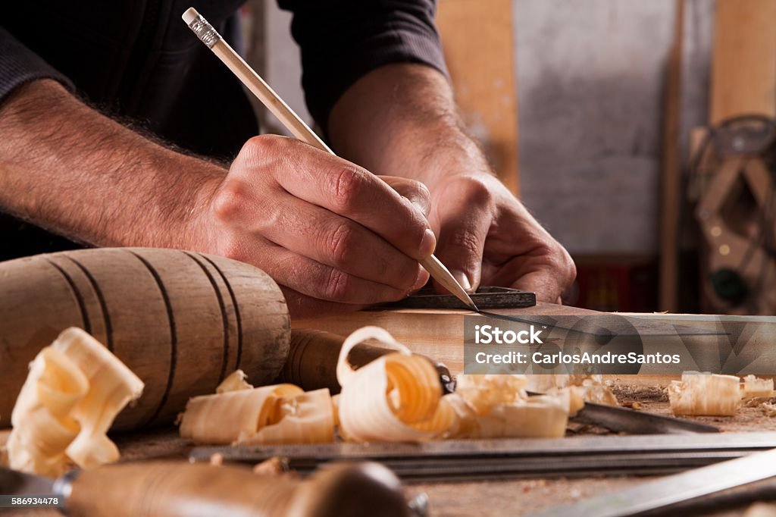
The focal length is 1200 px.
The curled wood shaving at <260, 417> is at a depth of 0.451 m.
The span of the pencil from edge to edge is 0.007 m.
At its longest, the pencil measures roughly 0.198 m.
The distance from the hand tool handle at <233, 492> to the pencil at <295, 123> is 0.261 m.
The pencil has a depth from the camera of 0.582 m.
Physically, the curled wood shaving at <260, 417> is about 0.057 m in length.
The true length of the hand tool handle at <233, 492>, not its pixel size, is 0.099 m.
